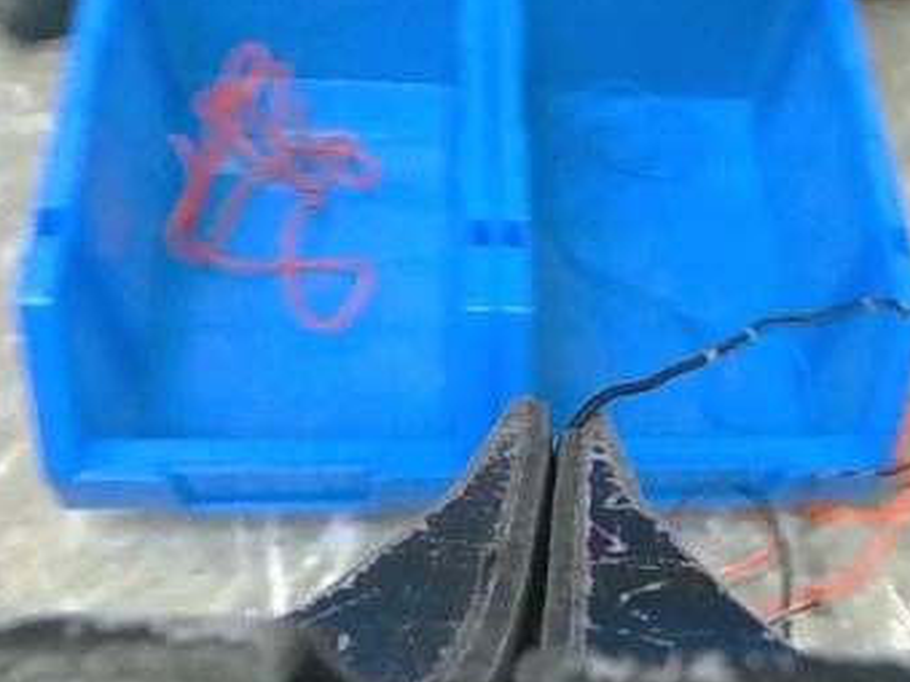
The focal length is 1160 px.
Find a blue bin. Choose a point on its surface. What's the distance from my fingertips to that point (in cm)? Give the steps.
Where the fingertips would meet: at (566, 428), depth ≈ 14.9 cm
Blue bin: at (589, 71), depth ≈ 56.5 cm
Ahead = object depth - fingertip depth = 56.5 - 14.9 = 41.6 cm
Right of the fingertips ≈ -0.6 cm
Down from the fingertips ≈ -12.5 cm
Total distance = √(ahead² + right² + down²) = √(41.6² + (-0.6)² + (-12.5)²) = 43.4 cm
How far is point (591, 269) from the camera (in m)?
0.529
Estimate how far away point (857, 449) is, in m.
0.439
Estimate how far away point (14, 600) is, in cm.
42.0
